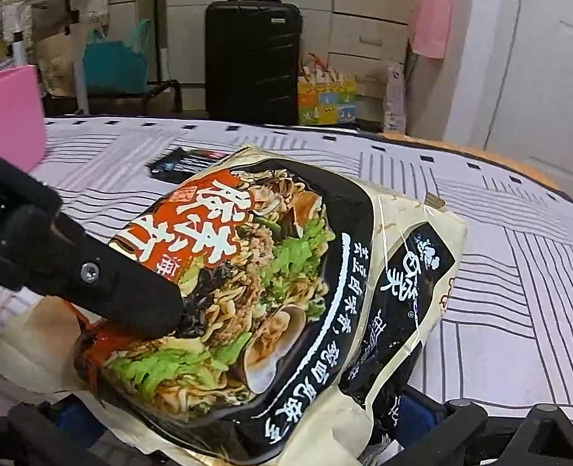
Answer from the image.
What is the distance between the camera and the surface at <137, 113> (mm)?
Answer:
The camera is separated from the surface at <137, 113> by 1413 mm.
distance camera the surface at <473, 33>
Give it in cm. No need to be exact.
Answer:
The range from the camera to the surface at <473, 33> is 98 cm.
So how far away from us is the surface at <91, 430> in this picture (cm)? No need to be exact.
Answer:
From the lens, the surface at <91, 430> is about 9 cm away.
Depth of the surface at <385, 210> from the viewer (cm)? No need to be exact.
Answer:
The depth of the surface at <385, 210> is 14 cm.
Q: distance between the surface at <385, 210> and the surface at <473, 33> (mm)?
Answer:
The surface at <385, 210> and the surface at <473, 33> are 1148 mm apart.
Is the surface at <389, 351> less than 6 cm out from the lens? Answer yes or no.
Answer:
No.
